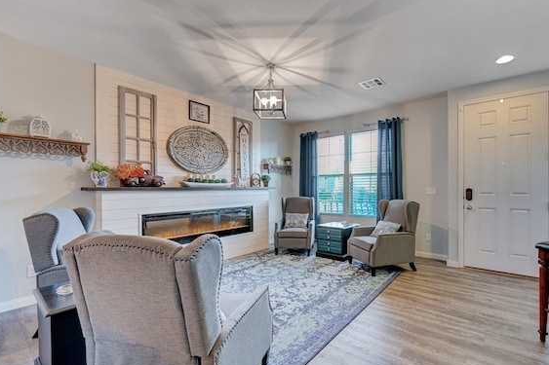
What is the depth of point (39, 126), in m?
2.64
